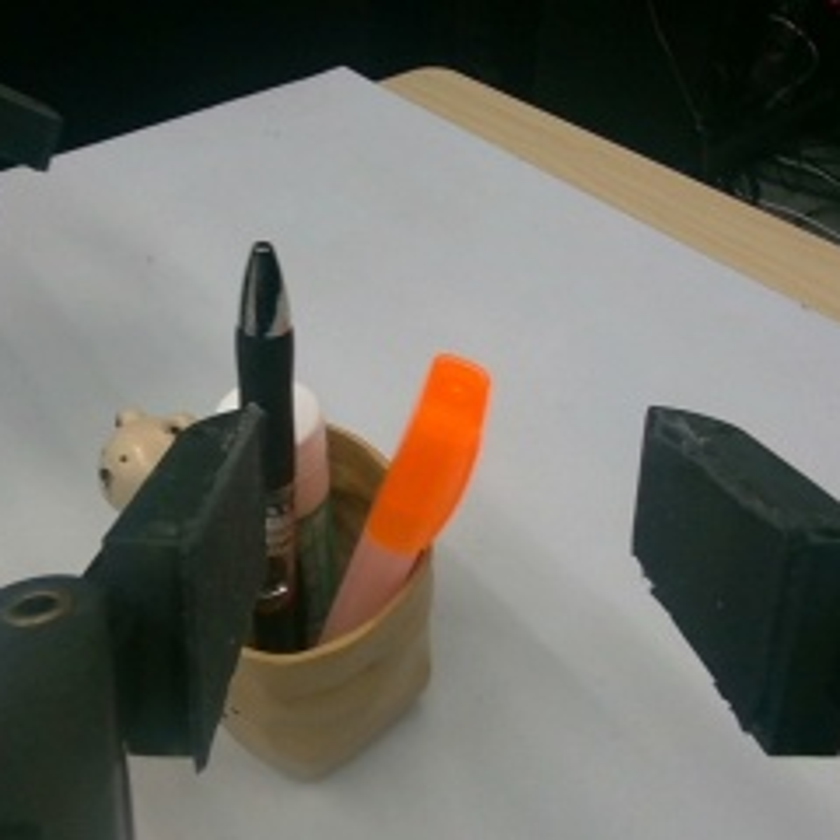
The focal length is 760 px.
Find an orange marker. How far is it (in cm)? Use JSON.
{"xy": [425, 484], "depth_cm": 15.9}
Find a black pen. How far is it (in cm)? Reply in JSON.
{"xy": [264, 330], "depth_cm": 14.1}
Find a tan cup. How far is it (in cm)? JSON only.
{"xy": [316, 701], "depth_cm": 18.4}
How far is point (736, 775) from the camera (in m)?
0.22
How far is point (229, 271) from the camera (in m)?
0.41
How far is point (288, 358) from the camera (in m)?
0.15
